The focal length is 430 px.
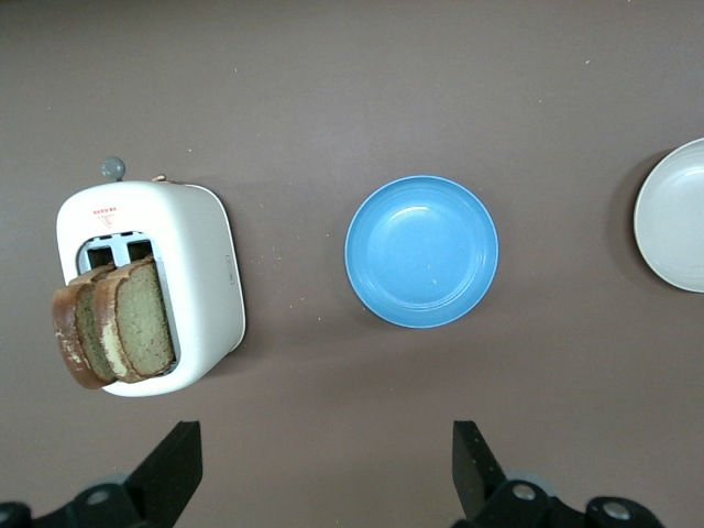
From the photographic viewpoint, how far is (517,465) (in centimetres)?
61.2

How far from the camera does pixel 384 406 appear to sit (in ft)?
1.990

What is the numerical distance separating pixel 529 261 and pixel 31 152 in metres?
0.693

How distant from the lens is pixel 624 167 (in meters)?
0.558

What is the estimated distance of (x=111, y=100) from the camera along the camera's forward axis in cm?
56.3

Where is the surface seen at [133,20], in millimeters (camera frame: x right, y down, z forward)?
(-289, -323, 549)

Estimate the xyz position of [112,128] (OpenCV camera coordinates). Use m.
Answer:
(-0.326, -0.189, 0.567)

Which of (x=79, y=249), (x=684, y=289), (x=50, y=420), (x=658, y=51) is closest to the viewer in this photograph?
(x=79, y=249)

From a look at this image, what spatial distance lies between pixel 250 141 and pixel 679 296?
618 millimetres

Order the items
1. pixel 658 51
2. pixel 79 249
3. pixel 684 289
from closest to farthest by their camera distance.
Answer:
pixel 79 249
pixel 658 51
pixel 684 289

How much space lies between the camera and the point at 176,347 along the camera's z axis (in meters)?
0.439

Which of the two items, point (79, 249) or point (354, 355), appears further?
point (354, 355)

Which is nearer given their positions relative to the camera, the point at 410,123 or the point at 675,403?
the point at 410,123

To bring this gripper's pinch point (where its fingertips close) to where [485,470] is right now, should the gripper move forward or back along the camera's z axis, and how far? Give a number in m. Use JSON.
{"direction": "back", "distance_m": 0.049}

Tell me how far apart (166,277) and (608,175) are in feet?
1.832

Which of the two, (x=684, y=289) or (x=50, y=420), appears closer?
(x=684, y=289)

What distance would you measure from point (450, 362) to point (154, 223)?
0.415m

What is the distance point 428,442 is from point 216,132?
1.714 ft

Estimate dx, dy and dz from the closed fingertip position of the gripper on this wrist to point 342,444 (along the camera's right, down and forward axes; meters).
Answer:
(-0.008, 0.193, 0.451)

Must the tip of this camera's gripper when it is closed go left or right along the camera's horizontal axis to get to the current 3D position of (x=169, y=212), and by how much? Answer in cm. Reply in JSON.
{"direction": "left", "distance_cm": 17.6}

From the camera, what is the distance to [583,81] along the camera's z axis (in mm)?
546

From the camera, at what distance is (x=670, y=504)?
0.613 m

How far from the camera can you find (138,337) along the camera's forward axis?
1.301ft

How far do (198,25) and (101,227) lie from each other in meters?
0.306

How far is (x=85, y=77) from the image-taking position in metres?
0.560

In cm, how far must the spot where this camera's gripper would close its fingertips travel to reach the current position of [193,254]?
33.1

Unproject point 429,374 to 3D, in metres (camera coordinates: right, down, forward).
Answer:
(0.104, 0.149, 0.599)
